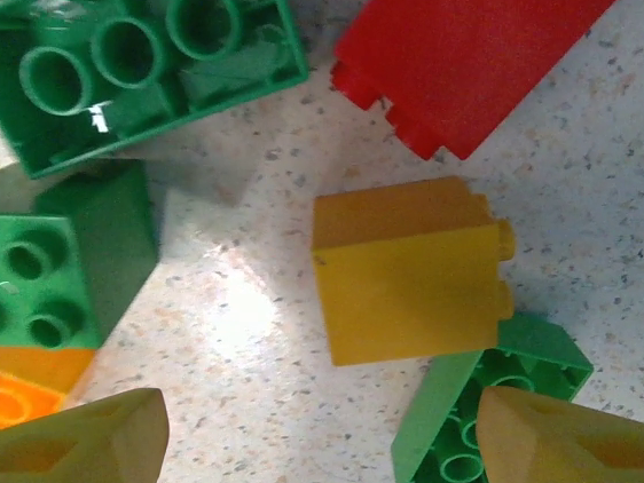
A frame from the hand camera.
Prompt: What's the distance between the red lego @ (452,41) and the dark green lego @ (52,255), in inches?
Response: 3.2 inches

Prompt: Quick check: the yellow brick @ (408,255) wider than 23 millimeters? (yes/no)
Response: yes

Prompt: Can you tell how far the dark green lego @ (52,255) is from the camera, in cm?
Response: 8.4 centimeters

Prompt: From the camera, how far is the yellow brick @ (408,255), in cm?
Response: 9.2 centimeters

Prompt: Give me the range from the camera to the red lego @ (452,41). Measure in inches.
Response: 2.9 inches

